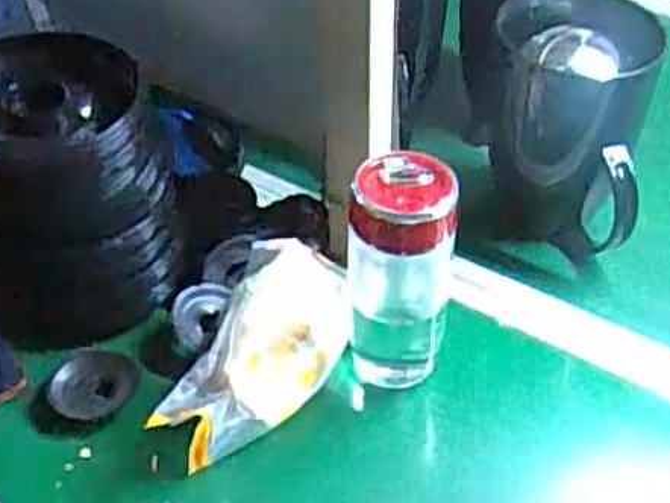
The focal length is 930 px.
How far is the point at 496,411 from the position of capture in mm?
657

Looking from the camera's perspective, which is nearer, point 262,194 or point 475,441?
point 475,441

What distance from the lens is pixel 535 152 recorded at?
2.550ft

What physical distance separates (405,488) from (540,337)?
0.584 ft

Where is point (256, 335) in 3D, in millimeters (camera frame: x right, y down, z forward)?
(-53, 58, 641)

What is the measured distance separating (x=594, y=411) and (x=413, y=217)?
0.212 meters

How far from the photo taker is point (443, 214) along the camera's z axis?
1.886ft

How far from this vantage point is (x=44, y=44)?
27.12 inches

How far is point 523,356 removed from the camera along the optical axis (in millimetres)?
682

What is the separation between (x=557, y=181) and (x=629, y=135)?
79mm

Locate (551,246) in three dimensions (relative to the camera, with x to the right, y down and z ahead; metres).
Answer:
(0.188, -0.005, 0.795)

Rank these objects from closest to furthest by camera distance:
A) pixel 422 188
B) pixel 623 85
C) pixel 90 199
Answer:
pixel 422 188 < pixel 90 199 < pixel 623 85

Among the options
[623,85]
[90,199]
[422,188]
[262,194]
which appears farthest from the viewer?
[262,194]

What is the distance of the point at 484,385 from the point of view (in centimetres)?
66.7

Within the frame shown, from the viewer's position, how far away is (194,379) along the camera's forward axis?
2.017 ft

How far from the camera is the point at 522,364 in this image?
67.8 centimetres

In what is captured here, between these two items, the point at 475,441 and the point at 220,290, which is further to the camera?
the point at 220,290

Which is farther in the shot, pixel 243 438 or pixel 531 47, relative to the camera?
pixel 531 47

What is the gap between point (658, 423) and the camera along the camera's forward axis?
0.654 meters

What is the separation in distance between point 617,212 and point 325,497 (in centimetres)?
32.8

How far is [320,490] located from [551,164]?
336 mm

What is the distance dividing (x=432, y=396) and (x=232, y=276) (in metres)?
0.180

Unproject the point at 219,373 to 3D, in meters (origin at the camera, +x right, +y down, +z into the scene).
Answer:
(-0.075, 0.080, 0.610)
